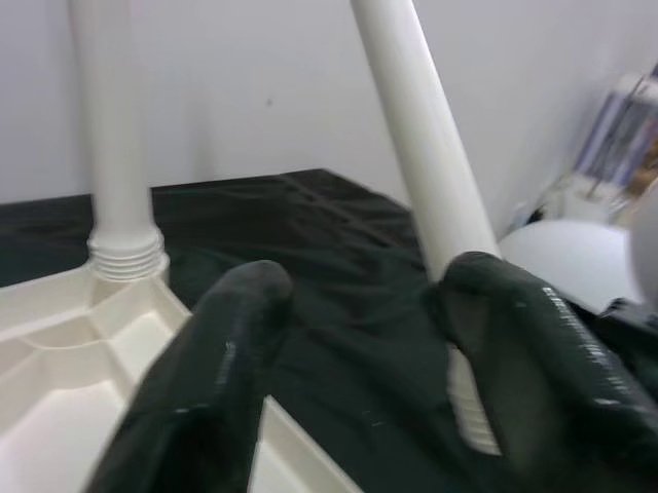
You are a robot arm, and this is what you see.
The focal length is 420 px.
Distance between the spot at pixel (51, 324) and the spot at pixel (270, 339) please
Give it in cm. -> 28.8 cm
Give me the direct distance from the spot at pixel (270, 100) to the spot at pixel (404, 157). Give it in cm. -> 45.1 cm
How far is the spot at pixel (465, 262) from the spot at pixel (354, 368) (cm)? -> 27.8 cm
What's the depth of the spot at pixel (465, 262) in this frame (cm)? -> 9.1 cm
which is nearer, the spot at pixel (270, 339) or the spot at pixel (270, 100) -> The spot at pixel (270, 339)
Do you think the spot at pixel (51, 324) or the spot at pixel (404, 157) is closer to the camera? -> The spot at pixel (404, 157)
